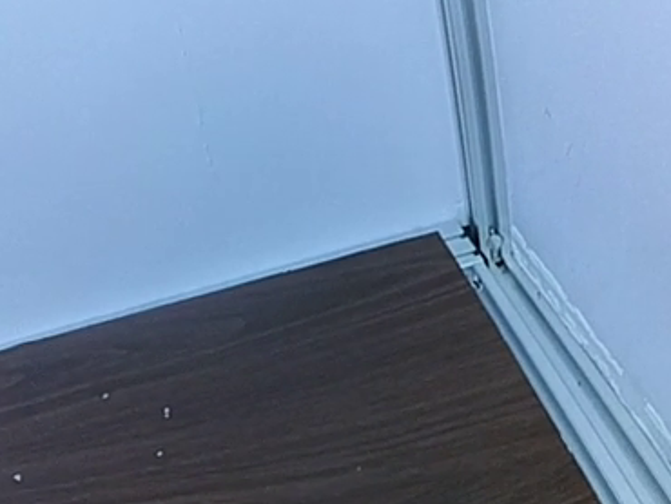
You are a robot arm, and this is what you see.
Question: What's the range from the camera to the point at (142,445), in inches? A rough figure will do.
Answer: 14 in

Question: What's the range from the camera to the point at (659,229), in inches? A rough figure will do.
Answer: 10 in

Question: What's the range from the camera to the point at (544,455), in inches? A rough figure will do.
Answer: 11 in

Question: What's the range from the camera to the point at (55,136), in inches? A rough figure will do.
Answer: 17 in

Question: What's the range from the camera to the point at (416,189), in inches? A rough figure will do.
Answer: 20 in

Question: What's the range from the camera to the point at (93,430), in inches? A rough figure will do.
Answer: 15 in

